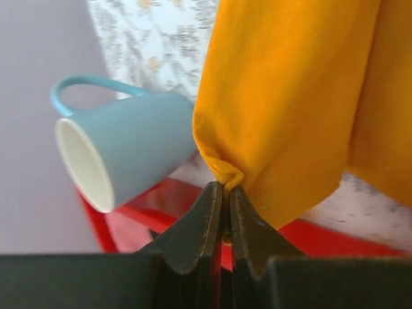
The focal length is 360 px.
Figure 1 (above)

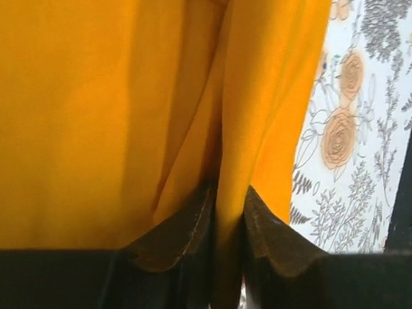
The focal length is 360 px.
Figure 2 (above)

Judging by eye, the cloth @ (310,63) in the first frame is 14 cm from the camera.
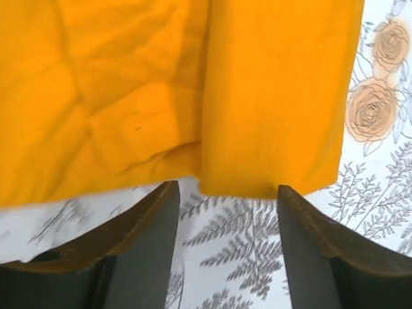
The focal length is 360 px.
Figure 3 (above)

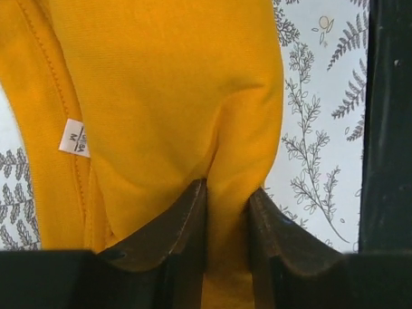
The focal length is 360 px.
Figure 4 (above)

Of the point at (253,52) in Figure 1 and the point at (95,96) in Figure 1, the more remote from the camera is the point at (95,96) in Figure 1.
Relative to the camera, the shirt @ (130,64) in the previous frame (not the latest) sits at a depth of 16 cm.
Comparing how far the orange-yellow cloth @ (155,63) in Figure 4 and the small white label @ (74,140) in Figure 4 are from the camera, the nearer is the orange-yellow cloth.
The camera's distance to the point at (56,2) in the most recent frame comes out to 12 cm.
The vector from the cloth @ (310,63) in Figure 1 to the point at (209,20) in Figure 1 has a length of 15 cm.
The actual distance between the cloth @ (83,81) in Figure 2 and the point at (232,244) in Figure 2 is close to 7 cm.
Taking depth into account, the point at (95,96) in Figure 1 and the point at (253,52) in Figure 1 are 34 cm apart.
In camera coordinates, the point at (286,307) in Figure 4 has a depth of 6 cm.
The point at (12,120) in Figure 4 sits 15 cm from the camera.
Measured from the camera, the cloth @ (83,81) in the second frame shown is 12 cm away.
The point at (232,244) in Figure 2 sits 12 cm from the camera.
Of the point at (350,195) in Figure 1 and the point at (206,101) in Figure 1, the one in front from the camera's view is the point at (206,101) in Figure 1.
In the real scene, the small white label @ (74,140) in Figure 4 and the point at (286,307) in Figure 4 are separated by 11 cm, point to point.
